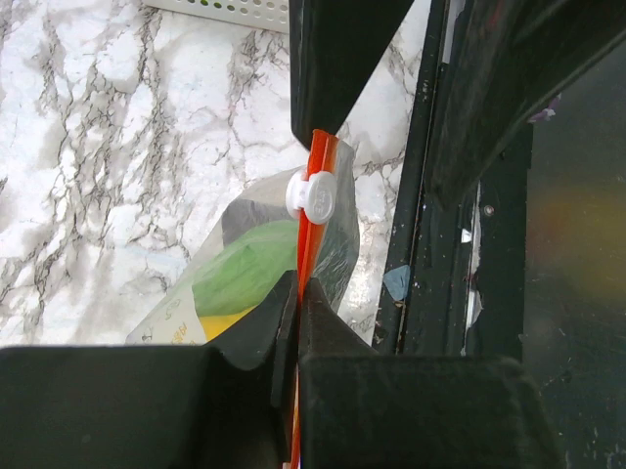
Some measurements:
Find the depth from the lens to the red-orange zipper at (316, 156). 0.116m
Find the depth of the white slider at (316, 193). 0.119m
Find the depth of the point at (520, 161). 0.456m
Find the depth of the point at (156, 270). 0.355m
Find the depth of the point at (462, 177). 0.087m
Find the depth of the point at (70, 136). 0.380m
